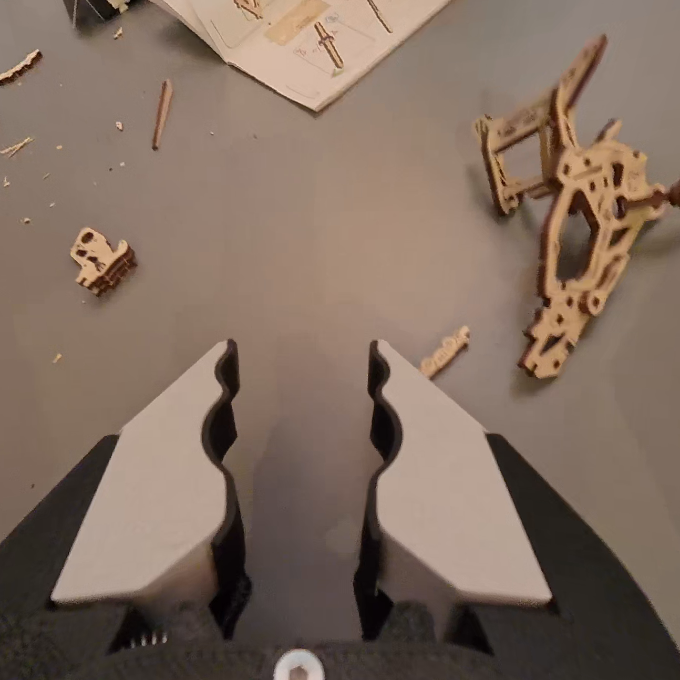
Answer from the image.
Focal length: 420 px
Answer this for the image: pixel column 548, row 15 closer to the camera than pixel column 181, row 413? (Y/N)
N

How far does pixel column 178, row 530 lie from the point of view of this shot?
Close to 2.6 inches.

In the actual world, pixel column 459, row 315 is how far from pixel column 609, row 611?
I get 5.2 inches.

